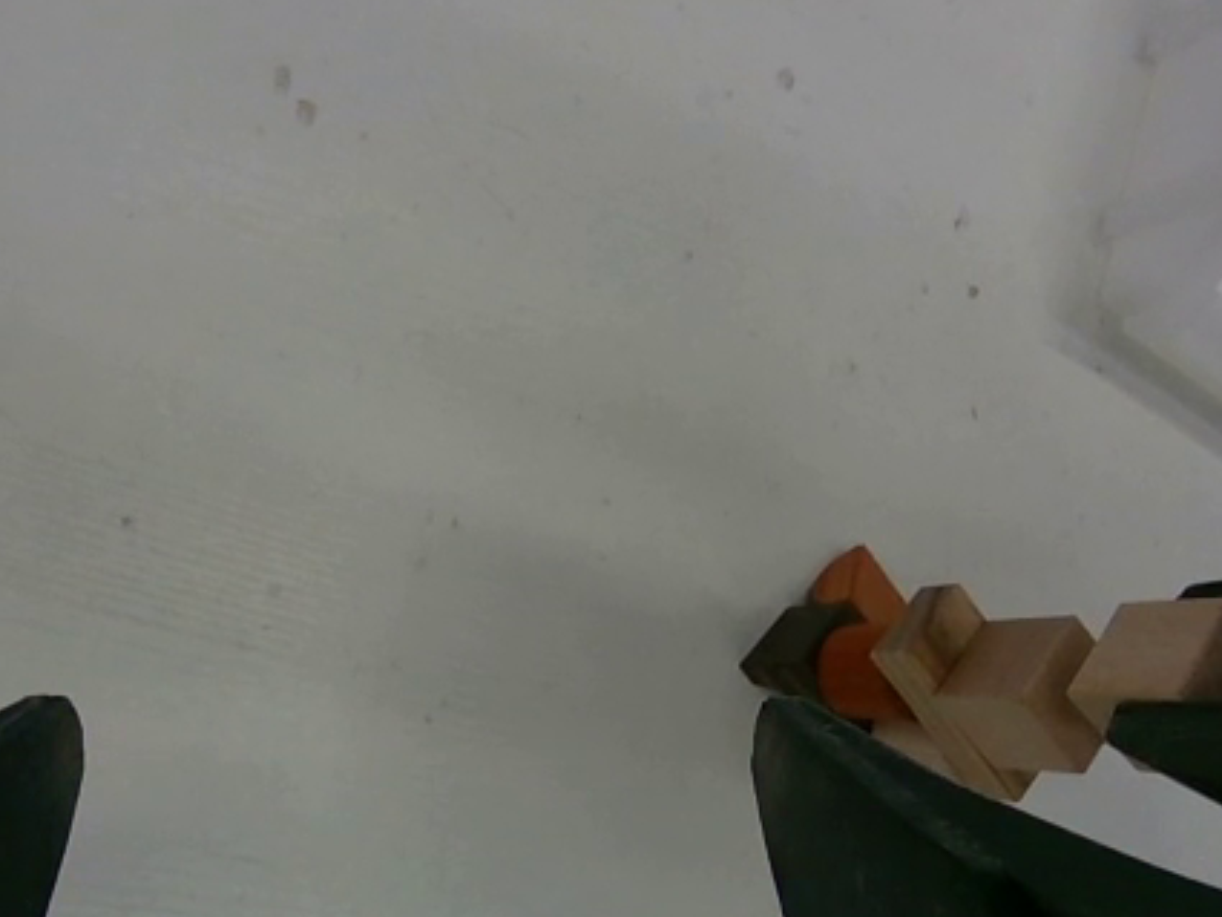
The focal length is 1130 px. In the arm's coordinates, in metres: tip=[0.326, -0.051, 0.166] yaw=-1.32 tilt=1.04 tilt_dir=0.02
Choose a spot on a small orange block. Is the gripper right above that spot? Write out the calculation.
Small orange block: pixel (855, 688)
Spot straight below the gripper: (201, 766)
Offset right in the image ≈ 0.189 m
Offset up in the image ≈ 0.023 m
Image right, in the arm's axes = (cos(yaw), sin(yaw)) = (cos(-1.32), sin(-1.32)) = (0.248, -0.969)
Image up, in the arm's axes = (-sin(yaw), cos(yaw)) = (0.969, 0.248)
Move = offset right × image right + offset up × image up = 0.189 × (0.248, -0.969) + 0.023 × (0.969, 0.248) = (0.069, -0.177) m
Target = tip + move = (0.326, -0.051) + (0.069, -0.177) = (0.395, -0.228) m
Distance to move = √(0.069² + (-0.177)²) = 0.190 m
Lined up (within 0.02 m)? 0.190 ≥ 0.02, so no
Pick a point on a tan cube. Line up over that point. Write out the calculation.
Tan cube: pixel (1168, 651)
Spot straight below the gripper: (201, 766)
Offset right in the image ≈ 0.210 m
Offset up in the image ≈ 0.027 m
Image right, in the arm's axes = (cos(yaw), sin(yaw)) = (cos(-1.32), sin(-1.32)) = (0.248, -0.969)
Image up, in the arm's axes = (-sin(yaw), cos(yaw)) = (0.969, 0.248)
Move = offset right × image right + offset up × image up = 0.210 × (0.248, -0.969) + 0.027 × (0.969, 0.248) = (0.078, -0.197) m
Target = tip + move = (0.326, -0.051) + (0.078, -0.197) = (0.404, -0.248) m
Distance to move = √(0.078² + (-0.197)²) = 0.212 m
Lined up before the move (within 0.02 m)? 0.212 ≥ 0.02, so no
